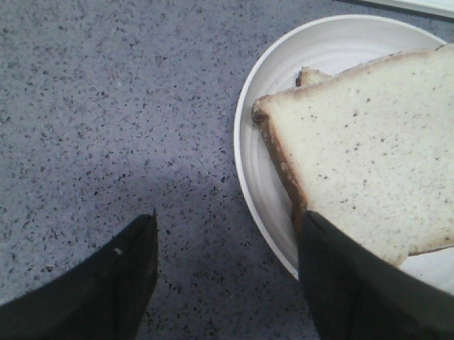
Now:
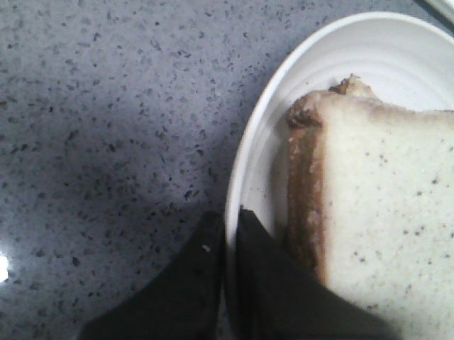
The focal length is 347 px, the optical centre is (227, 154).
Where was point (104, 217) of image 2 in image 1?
[176, 202]
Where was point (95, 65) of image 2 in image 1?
[148, 121]
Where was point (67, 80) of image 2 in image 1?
[135, 133]
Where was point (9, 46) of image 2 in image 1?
[102, 125]
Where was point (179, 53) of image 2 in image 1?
[193, 98]
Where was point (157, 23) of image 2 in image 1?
[175, 86]
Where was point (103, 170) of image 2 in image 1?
[168, 177]
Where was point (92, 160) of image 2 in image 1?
[161, 173]
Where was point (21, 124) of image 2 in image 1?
[119, 163]
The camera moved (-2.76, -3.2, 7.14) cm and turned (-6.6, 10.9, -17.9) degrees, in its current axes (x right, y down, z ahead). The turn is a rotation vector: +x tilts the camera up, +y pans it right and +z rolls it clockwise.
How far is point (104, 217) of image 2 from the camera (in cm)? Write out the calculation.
Same point in image 1: (176, 202)
Lens distortion: small
With the camera's turn undone = (176, 202) rotated by (6.6, -10.9, 17.9) degrees = (101, 134)
Disparity in y = 134 - 217 = -83 px
Pixels from centre = 134 - 154 = -20 px
Depth = (focal length * move down - pixels from centre * move ahead) / disparity = (347 * (-3.2) - (-20) * 7.14) / (-83) = (-1110.4 - (-142.8)) / (-83) = -967.6 / (-83) = 11.7 cm
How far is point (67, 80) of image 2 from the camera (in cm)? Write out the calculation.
Same point in image 1: (135, 133)
Lens distortion: small
With the camera's turn undone = (135, 133) rotated by (6.6, -10.9, 17.9) degrees = (77, 49)
Disparity in y = 49 - 80 = -31 px
Pixels from centre = 49 - 154 = -105 px
Depth = (focal length * move down - pixels from centre * move ahead) / disparity = (347 * (-3.2) - (-105) * 7.14) / (-31) = (-1110.4 - (-749.7)) / (-31) = -360.7 / (-31) = 11.6 cm
